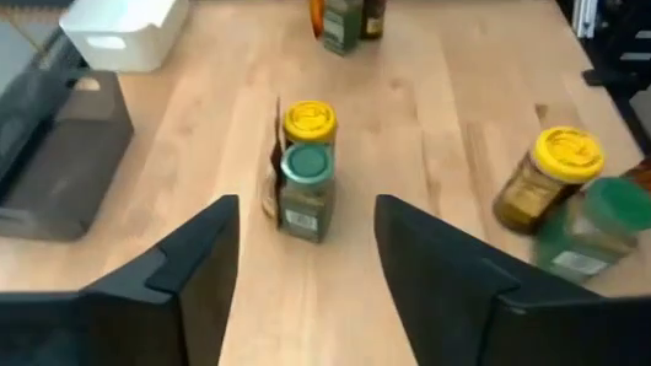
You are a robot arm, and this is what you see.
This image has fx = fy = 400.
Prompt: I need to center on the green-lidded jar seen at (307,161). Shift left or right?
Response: right

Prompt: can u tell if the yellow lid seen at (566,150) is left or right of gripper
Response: right

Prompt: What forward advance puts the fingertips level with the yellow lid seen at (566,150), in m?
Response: about 0.202m

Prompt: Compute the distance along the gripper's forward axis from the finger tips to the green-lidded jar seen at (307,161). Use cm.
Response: about 21.2cm

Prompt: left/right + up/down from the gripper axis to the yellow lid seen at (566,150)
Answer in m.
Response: 0.229m to the right, then 0.054m down

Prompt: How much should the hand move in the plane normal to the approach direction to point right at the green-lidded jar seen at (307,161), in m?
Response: 0.022m to the right, then 0.068m down

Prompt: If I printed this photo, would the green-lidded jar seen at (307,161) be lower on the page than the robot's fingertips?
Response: no

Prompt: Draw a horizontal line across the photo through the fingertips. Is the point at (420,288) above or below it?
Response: below

